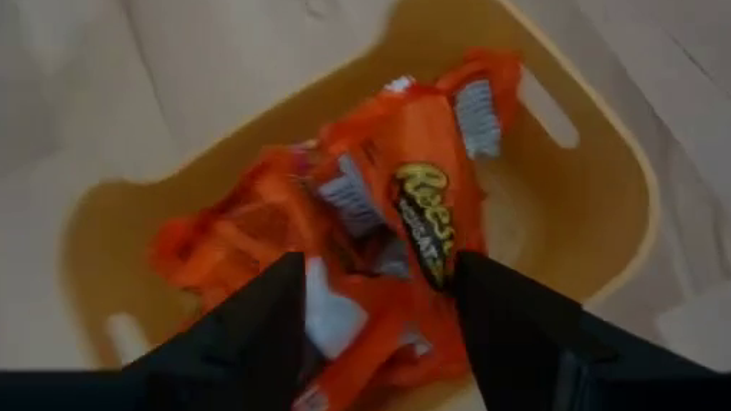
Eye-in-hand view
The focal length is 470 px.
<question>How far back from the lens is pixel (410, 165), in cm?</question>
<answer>11</answer>
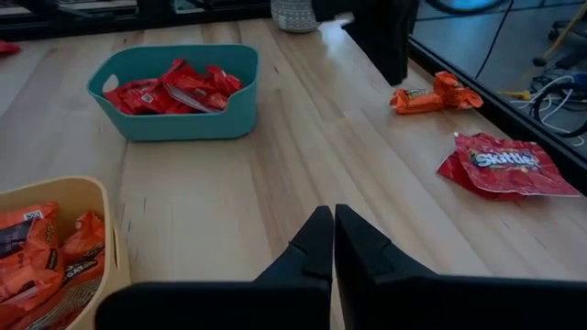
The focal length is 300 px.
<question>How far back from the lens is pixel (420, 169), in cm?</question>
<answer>28</answer>
